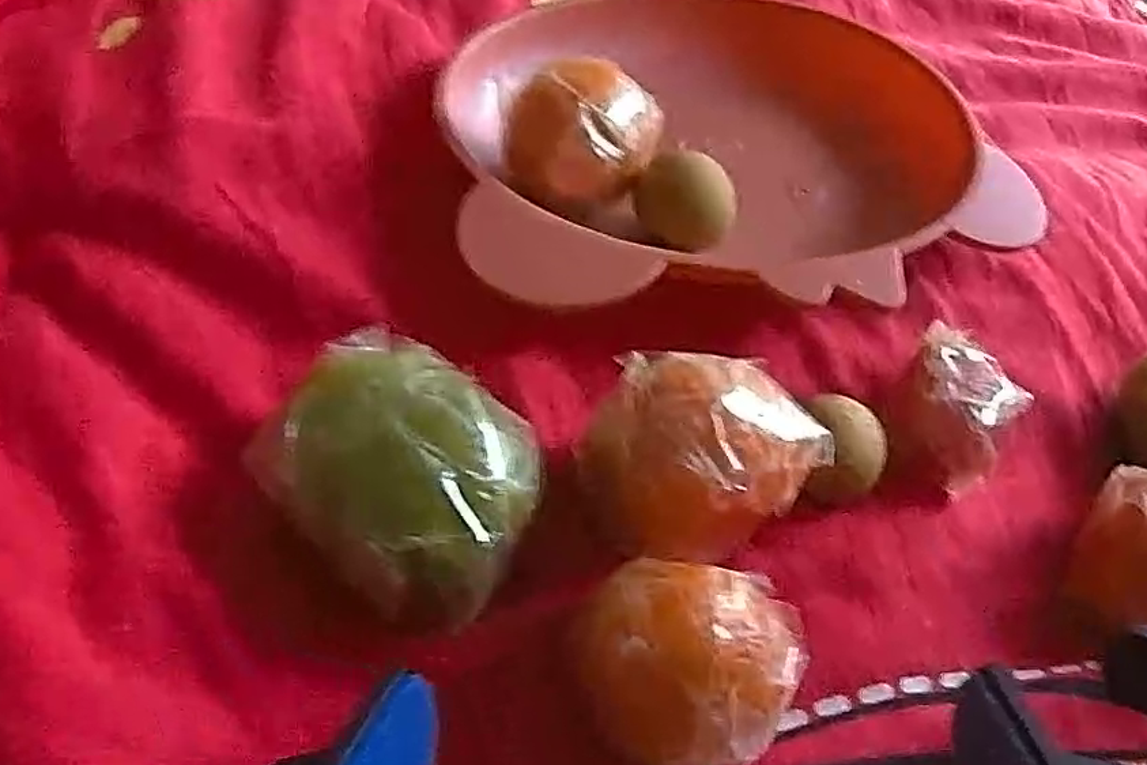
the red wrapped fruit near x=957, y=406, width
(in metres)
Roughly 0.03 m.
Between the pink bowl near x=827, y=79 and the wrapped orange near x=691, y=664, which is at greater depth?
The pink bowl.
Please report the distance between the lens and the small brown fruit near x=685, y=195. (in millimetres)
Roughly 198 mm.
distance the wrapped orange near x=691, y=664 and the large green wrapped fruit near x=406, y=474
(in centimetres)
Roughly 5 cm.
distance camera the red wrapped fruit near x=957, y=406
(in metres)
Roughly 0.18 m.
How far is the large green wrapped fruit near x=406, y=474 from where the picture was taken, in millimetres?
Roughly 130 mm.
